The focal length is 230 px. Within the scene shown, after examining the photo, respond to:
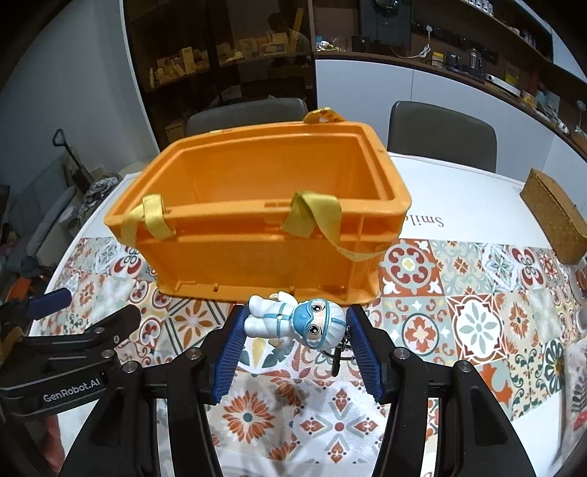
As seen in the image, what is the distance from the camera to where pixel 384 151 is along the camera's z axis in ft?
0.656

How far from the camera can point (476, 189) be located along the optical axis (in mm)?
395

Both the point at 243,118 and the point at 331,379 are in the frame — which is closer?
the point at 331,379

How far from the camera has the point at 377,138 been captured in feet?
0.727

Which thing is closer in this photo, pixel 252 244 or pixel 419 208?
pixel 252 244

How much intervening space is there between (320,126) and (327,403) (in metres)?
0.323

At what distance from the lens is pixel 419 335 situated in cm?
22.0

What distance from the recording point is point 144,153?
4.219ft

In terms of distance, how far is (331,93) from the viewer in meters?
0.701

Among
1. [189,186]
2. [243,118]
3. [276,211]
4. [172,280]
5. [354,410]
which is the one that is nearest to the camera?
[276,211]

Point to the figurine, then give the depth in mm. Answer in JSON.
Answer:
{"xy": [297, 321], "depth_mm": 103}

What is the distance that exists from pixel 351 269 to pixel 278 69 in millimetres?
1397

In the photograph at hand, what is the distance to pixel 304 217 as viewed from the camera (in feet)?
0.475

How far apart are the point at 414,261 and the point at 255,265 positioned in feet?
0.705

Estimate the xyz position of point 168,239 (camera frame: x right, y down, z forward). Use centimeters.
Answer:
(-11.6, -1.2, 18.1)

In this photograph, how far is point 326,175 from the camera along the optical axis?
1.031 feet

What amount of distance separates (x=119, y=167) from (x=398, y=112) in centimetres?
196.5

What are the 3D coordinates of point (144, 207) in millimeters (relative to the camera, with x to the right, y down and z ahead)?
(-129, -39, 158)
